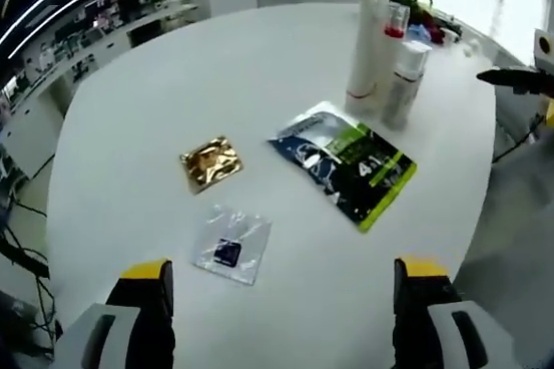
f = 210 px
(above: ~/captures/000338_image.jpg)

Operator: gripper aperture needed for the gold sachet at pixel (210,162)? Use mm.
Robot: 64 millimetres.
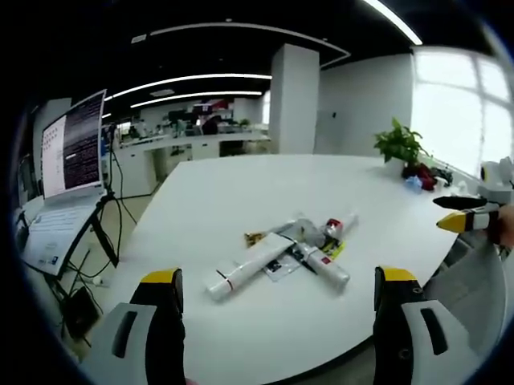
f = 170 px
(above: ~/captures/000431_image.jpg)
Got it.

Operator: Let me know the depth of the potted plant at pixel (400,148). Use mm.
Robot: 762 millimetres.
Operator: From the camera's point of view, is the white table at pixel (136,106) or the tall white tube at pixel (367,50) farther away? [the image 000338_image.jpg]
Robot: The white table.
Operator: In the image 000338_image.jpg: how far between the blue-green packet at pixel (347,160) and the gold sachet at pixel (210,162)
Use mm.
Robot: 156 millimetres.
